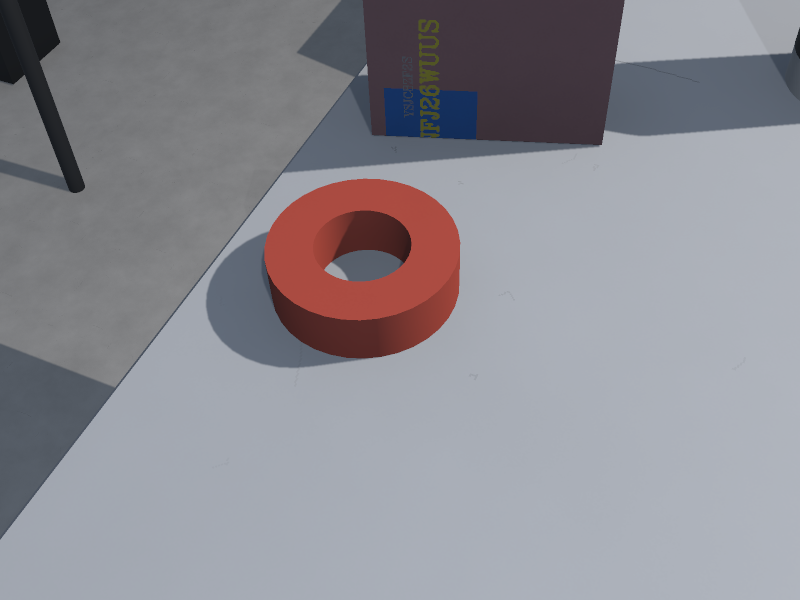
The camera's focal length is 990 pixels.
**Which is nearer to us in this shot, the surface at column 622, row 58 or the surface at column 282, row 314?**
The surface at column 282, row 314

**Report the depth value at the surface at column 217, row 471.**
11.4 inches

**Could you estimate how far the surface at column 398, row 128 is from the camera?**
15.0 inches

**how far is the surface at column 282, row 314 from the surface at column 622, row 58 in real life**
7.6 inches

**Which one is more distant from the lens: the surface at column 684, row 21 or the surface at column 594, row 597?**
The surface at column 684, row 21

